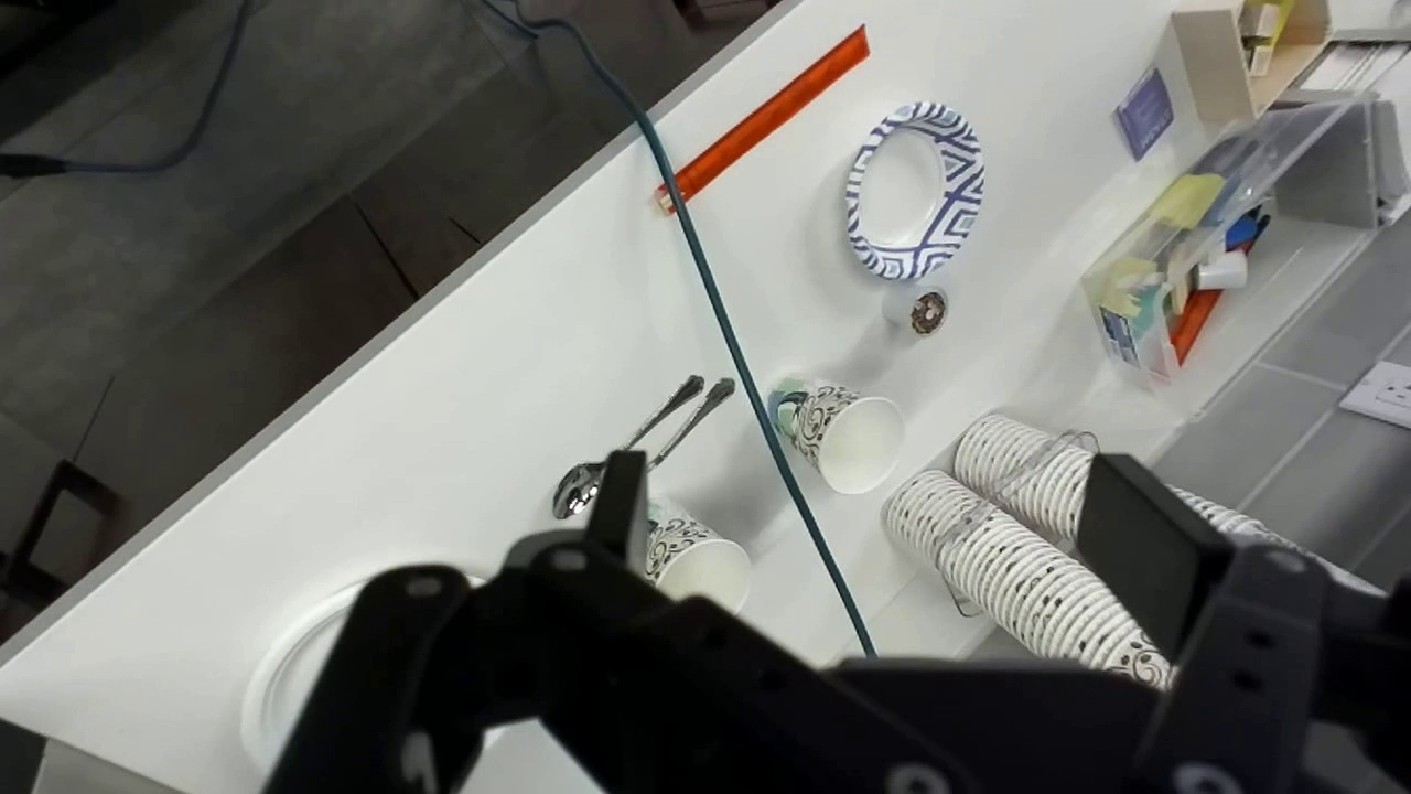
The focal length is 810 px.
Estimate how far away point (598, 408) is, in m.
0.66
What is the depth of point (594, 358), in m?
0.65
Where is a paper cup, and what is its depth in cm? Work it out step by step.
Position in the image: (844, 428)
Edge pixels: (820, 474), (845, 387)
Size in pixels = √((845 - 820)² + (474 - 387)²) = 91 px
True size ≈ 7.4 cm
Depth = focal length · true size / size in pixels = 810 · 7.4 / 91 = 65.9 cm
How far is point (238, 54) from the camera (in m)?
1.18
